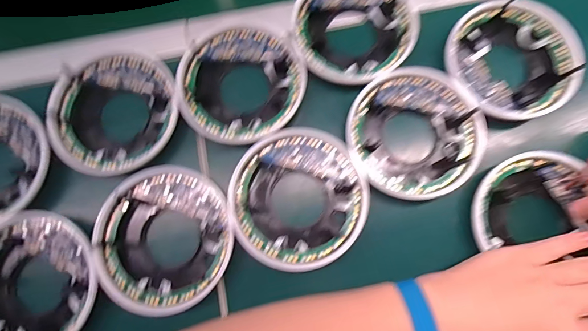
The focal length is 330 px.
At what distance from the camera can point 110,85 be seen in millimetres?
348

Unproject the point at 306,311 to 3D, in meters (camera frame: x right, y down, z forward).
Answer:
(0.013, 0.151, 0.337)

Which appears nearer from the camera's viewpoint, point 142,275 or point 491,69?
point 142,275

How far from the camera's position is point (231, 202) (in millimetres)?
319

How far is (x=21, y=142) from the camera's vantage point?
0.337 metres

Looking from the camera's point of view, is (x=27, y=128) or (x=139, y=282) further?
(x=27, y=128)

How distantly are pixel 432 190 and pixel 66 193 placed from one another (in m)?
0.375

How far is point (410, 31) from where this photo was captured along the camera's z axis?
0.355 metres

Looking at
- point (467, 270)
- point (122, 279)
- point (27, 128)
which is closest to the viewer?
point (467, 270)

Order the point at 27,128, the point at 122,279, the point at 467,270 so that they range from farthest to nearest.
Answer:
the point at 27,128 → the point at 122,279 → the point at 467,270

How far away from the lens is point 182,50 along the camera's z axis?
36.3cm

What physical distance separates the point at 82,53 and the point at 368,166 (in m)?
0.313

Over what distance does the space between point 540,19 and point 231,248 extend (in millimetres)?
408

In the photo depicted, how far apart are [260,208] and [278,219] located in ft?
0.069

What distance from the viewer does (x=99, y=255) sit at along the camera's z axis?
311 mm

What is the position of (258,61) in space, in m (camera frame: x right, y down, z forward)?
(-0.039, -0.112, 0.355)

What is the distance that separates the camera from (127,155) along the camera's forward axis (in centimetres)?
34.1

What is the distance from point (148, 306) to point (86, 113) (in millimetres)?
213

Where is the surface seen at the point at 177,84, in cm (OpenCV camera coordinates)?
(-12.1, -8.4, 34.0)

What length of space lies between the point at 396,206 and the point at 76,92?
0.362 metres

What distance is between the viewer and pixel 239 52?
36.0 centimetres

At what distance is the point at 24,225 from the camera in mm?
321
